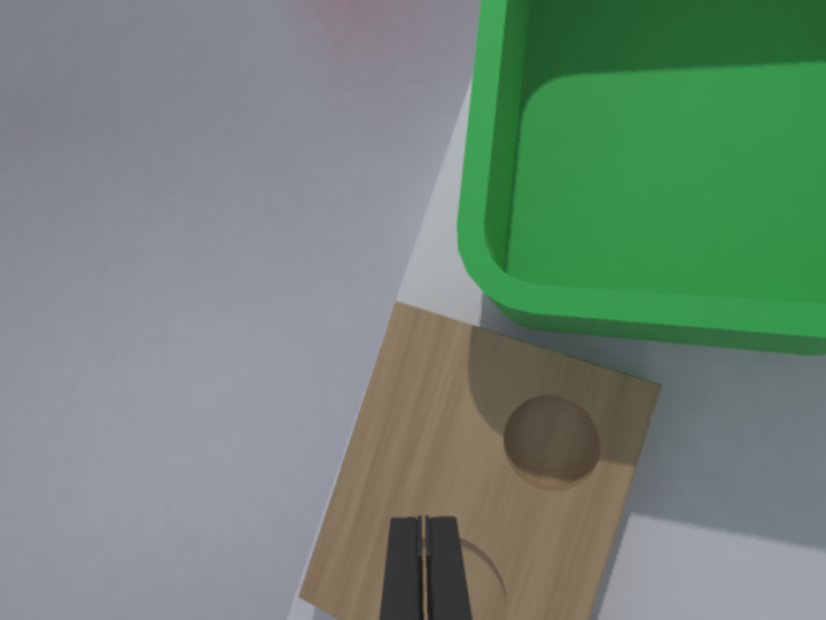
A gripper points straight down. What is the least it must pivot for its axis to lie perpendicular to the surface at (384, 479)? 0°
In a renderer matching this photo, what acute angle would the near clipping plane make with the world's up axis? 73°
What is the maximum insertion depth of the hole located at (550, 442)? 0.01 m
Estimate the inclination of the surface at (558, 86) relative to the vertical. 90°
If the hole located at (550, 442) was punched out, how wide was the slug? 0.03 m
